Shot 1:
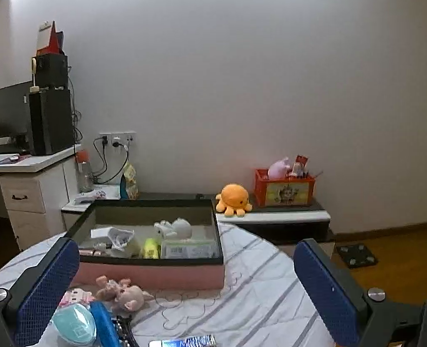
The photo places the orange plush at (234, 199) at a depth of 1314 millimetres.
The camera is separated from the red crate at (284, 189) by 1389 millimetres.
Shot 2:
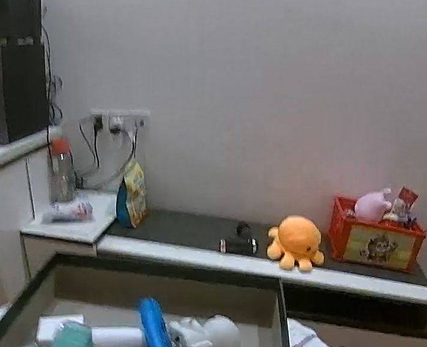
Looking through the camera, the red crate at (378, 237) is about 1159 millimetres away.
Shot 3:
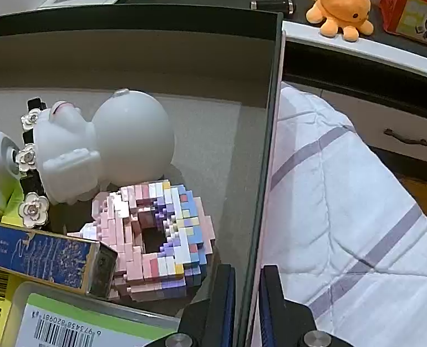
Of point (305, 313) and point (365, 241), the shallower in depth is point (305, 313).
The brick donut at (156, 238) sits 145 millimetres from the camera.
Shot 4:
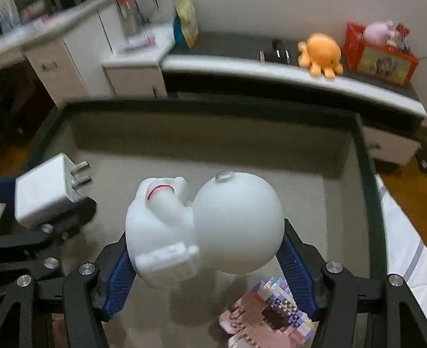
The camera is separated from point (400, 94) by 704 millimetres.
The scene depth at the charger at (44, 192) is 122 millimetres.
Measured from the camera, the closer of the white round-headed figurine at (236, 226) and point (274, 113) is the white round-headed figurine at (236, 226).
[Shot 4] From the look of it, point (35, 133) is 1336 millimetres from the camera.
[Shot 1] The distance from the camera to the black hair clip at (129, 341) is 254 millimetres.
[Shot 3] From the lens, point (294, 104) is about 221 millimetres away.
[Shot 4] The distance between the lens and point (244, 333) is 106 millimetres.
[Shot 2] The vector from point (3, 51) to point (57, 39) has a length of 314 millimetres.
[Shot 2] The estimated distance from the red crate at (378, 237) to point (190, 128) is 775 millimetres.
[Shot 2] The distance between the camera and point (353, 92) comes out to 1257 millimetres.
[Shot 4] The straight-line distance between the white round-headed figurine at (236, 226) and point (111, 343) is 135 millimetres.
